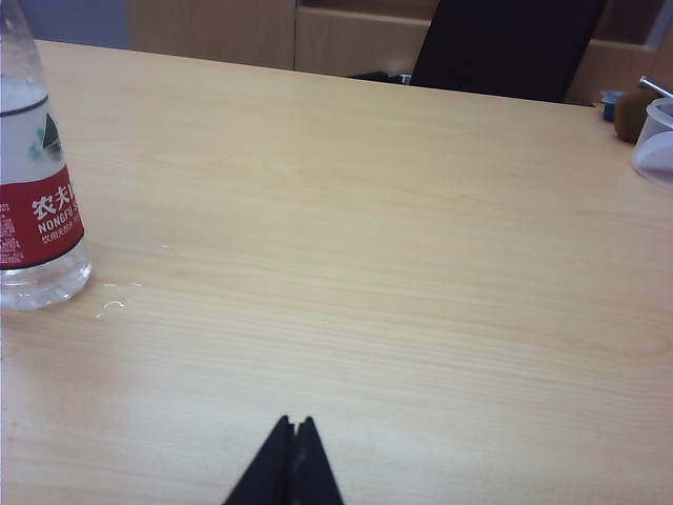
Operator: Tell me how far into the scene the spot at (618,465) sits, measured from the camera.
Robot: 25.3 cm.
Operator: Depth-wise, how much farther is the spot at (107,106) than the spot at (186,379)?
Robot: 35.2 cm.
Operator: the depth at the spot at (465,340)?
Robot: 32.2 cm.
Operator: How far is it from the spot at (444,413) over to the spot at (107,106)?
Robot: 57.8 cm.
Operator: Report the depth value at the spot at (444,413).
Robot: 27.0 cm.
